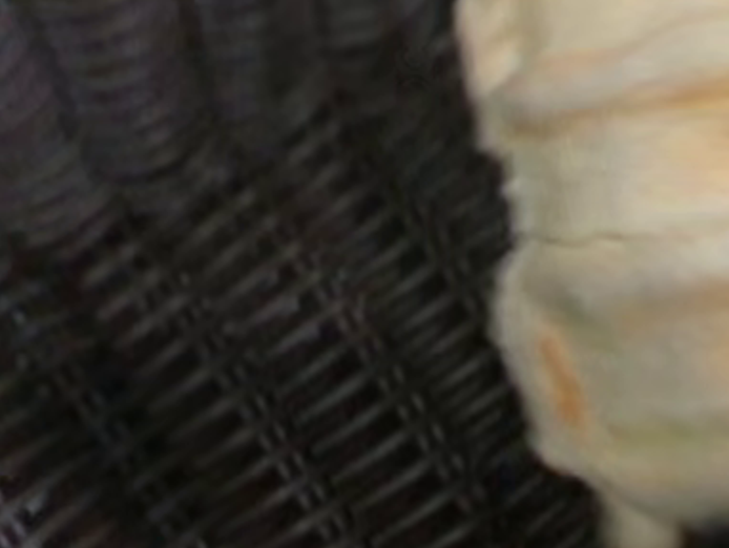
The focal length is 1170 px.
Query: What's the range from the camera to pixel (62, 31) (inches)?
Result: Roughly 8.8 in from the viewpoint.
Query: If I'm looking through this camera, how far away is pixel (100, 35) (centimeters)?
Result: Looks like 22.5 cm.
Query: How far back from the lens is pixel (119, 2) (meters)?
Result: Pixel (119, 2) sits about 0.224 m away.
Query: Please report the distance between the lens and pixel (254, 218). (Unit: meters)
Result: Its depth is about 0.251 m.
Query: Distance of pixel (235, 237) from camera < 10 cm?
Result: no
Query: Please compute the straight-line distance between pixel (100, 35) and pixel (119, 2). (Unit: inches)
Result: Around 0.3 in.
